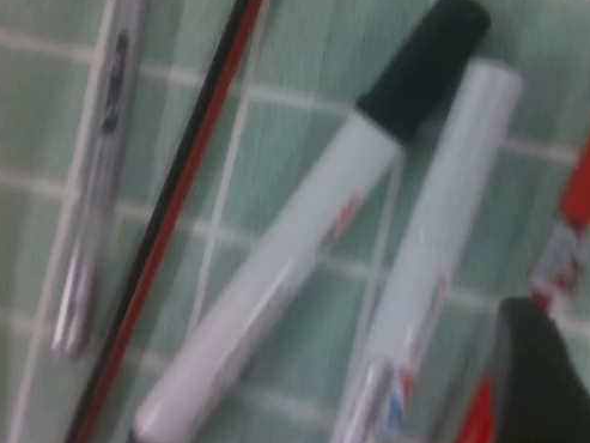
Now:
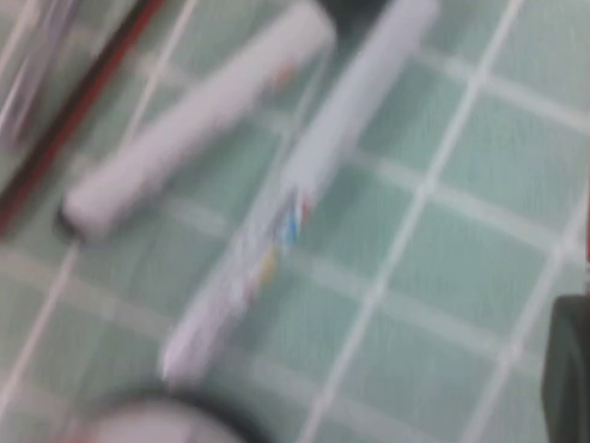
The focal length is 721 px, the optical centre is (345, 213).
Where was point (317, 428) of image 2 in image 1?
out of view
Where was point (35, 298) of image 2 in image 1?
out of view
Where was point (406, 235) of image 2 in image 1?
hidden
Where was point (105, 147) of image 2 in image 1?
[180, 331]
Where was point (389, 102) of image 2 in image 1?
[490, 217]
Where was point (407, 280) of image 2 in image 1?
out of view
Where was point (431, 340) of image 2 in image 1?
out of view
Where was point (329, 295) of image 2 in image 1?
out of view
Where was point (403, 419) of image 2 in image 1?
out of view
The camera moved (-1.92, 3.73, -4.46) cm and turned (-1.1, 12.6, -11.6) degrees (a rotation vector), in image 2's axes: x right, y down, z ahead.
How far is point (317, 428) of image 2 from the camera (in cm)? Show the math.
Same point in image 1: out of view, so can't triangulate
Depth ~ 23.8 cm
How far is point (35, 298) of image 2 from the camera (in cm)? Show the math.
Same point in image 1: out of view, so can't triangulate
Depth ~ 24.1 cm
